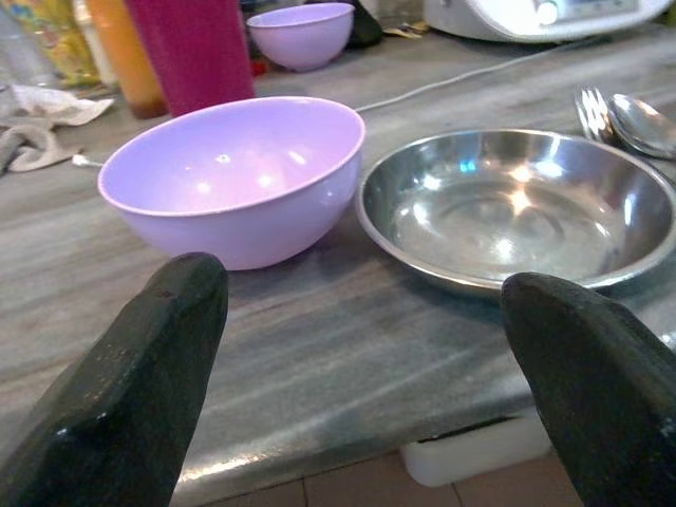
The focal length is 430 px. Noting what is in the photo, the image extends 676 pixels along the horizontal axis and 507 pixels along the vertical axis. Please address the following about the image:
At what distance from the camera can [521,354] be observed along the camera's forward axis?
0.306 feet

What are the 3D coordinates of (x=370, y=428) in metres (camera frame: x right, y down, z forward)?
(0.011, 0.068, 0.166)

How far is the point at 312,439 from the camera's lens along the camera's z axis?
0.165m

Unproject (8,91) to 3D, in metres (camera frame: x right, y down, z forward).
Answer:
(-0.414, -0.202, 0.525)

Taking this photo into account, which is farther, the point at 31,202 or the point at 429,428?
the point at 31,202

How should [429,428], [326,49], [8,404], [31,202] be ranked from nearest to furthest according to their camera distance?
[429,428] → [8,404] → [31,202] → [326,49]

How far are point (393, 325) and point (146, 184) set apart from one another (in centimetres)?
15.8

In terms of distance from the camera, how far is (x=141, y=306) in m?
0.072

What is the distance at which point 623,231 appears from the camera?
0.218 meters

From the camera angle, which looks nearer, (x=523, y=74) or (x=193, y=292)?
(x=193, y=292)

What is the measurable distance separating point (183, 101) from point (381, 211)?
255 mm

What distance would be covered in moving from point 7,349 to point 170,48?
0.262m

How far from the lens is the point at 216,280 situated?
0.091 meters

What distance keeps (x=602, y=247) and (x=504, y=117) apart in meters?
0.195

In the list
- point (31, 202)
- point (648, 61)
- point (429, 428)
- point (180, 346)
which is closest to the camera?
point (180, 346)

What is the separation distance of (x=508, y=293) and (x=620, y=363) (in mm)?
37

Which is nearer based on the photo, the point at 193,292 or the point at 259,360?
the point at 193,292

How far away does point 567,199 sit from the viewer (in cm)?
24.8

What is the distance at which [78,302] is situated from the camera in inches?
9.67

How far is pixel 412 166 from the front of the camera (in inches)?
10.56

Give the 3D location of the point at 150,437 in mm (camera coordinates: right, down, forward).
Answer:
(-29, 28, 63)

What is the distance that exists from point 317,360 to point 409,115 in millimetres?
286

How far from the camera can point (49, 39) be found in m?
0.579
